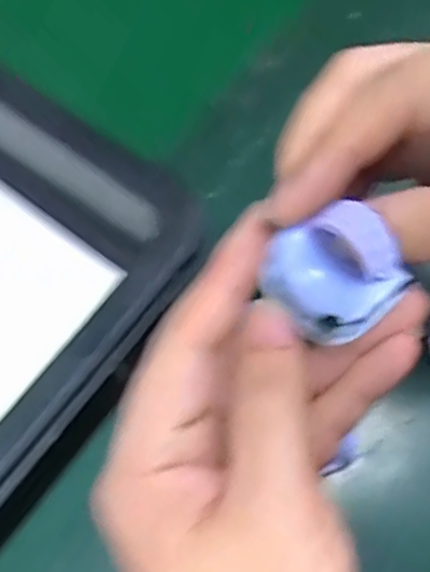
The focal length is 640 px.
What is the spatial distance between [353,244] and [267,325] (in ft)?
0.119

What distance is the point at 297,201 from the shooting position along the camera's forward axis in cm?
19.6

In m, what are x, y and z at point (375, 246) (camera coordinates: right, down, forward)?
(0.048, -0.012, 0.193)

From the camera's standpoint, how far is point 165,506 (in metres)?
0.172

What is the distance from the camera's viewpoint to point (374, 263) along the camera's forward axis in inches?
7.61

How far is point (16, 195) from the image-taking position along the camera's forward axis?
1.156 ft

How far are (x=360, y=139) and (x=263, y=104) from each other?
0.623ft

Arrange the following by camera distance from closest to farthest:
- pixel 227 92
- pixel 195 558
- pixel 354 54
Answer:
pixel 195 558 → pixel 354 54 → pixel 227 92

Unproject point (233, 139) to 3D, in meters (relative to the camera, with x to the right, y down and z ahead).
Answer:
(0.011, -0.080, 0.373)

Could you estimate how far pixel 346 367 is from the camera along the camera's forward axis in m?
0.207

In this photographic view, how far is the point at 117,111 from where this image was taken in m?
1.313

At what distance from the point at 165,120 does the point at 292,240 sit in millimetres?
1192

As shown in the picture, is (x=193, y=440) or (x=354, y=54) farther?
(x=354, y=54)

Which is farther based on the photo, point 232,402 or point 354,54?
point 354,54

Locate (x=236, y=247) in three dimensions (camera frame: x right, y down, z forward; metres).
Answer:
(0.007, -0.011, 0.200)

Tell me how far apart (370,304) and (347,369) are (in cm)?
2.5

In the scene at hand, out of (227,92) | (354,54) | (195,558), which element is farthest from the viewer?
(227,92)

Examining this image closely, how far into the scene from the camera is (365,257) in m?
0.193

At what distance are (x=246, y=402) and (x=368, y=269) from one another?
5.4 cm

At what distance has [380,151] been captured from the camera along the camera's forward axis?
0.638ft

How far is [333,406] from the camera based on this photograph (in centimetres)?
20.5

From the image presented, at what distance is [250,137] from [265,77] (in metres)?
0.034
